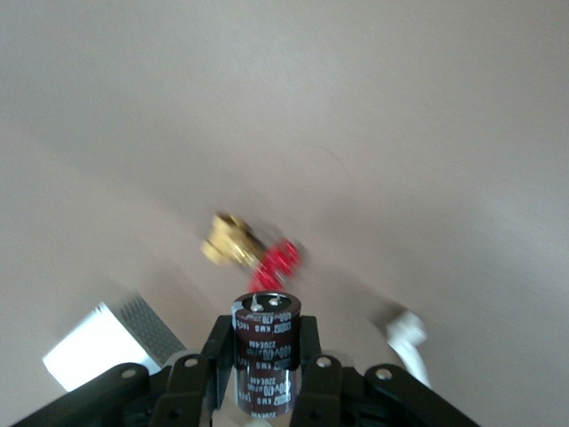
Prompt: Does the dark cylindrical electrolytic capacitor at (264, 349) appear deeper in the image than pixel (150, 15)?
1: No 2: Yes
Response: 1

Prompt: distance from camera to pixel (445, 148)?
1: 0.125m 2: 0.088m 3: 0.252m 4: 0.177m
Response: 3

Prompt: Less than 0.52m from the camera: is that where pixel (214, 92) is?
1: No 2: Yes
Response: 2

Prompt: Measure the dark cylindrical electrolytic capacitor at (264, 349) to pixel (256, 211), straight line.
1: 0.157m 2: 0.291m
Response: 1

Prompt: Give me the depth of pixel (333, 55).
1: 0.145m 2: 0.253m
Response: 2

